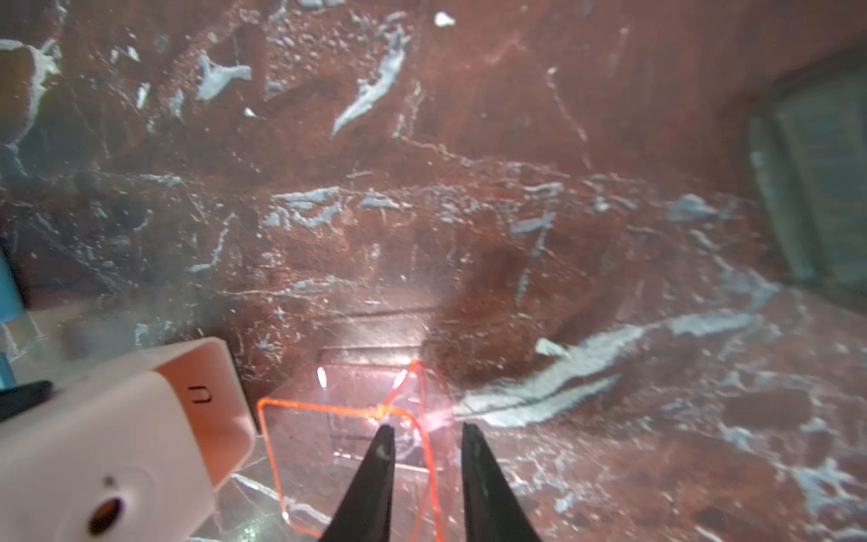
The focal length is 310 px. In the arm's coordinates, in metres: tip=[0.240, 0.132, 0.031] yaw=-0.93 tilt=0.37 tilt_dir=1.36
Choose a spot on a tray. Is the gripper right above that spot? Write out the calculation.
Tray: pixel (319, 450)
Where the gripper would land: (443, 396)
Offset right in the image: about -0.057 m
Offset up in the image: about -0.036 m
Image right, in the arm's axes = (cos(yaw), sin(yaw)) = (cos(-0.93), sin(-0.93)) = (0.598, -0.802)
Image up, in the arm's axes = (-sin(yaw), cos(yaw)) = (0.802, 0.598)
Move = offset right * image right + offset up * image up = -0.057 * (0.598, -0.802) + (-0.036) * (0.802, 0.598) = (-0.063, 0.024) m
Goal = tip + move = (0.240, 0.132) + (-0.063, 0.024) = (0.177, 0.156) m
Length of the move = sqrt((-0.063)^2 + 0.024^2) = 0.067 m
Lined up (within 0.02 m)? 0.067 >= 0.02, so no
